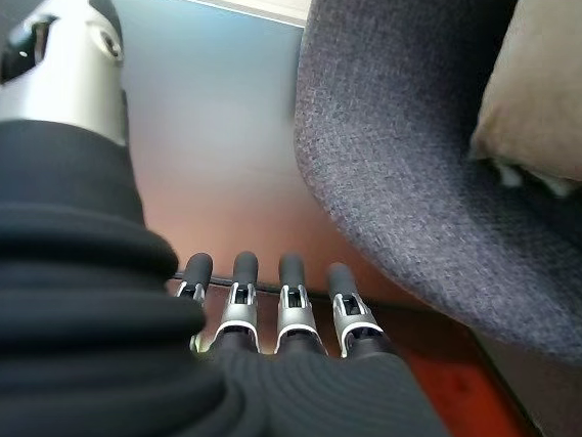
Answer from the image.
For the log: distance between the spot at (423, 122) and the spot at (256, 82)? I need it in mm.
398
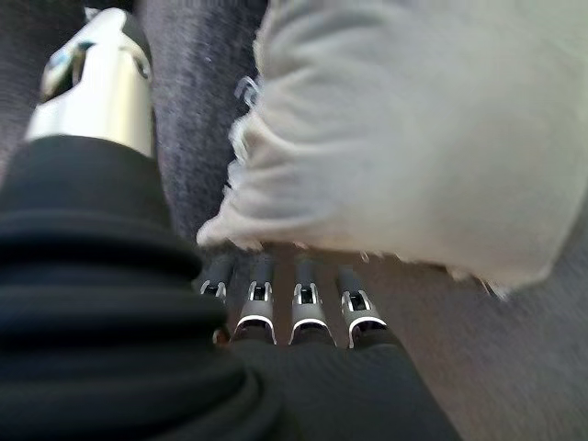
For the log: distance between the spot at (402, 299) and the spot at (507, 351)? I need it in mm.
147
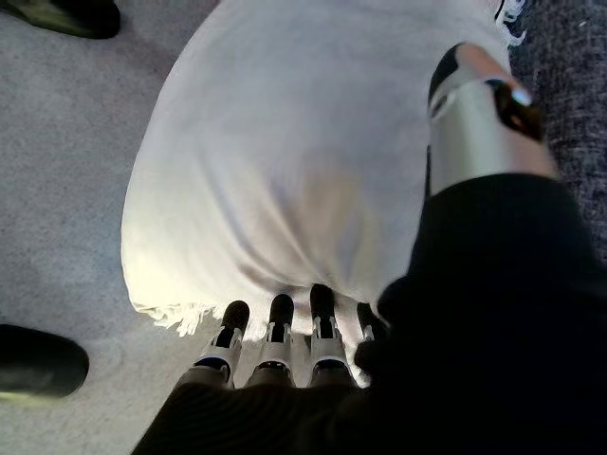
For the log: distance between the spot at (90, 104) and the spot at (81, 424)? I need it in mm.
399
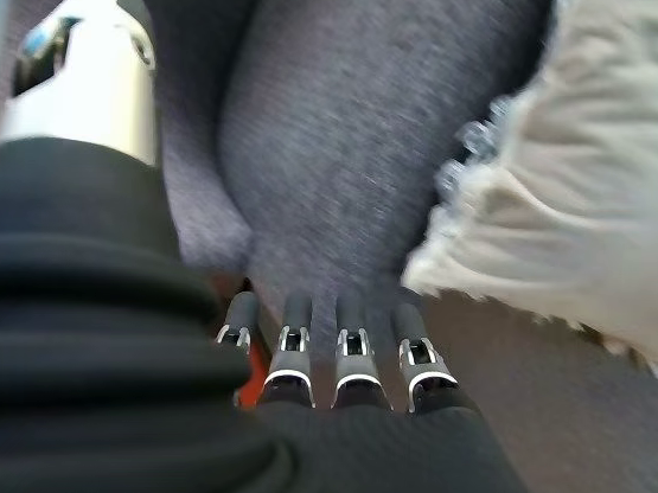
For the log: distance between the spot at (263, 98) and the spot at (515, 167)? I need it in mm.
394
